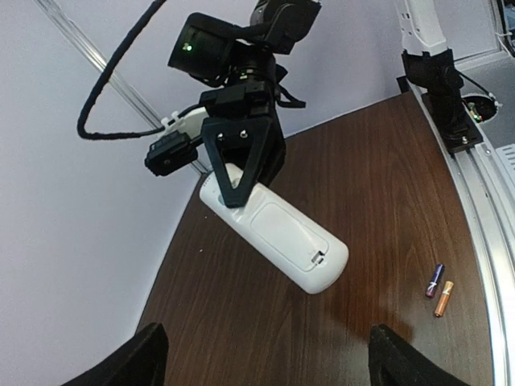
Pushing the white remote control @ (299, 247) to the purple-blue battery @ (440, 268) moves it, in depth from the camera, farther
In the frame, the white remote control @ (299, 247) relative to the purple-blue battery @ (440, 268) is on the left.
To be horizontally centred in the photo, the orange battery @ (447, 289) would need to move left.
